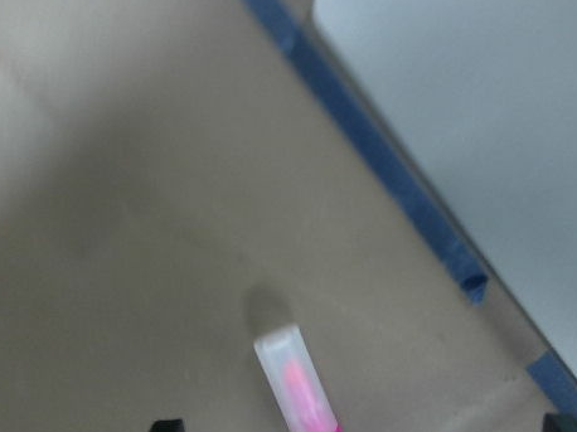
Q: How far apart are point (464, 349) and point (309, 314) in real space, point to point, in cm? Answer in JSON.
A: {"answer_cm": 5.9}
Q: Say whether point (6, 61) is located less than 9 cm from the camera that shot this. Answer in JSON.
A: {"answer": false}
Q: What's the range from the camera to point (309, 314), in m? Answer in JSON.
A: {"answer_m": 0.213}
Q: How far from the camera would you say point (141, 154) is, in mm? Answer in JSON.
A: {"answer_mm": 206}
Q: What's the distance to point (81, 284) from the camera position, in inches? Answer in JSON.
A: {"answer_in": 8.3}
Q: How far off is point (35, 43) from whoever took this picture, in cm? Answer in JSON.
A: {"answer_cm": 20.2}
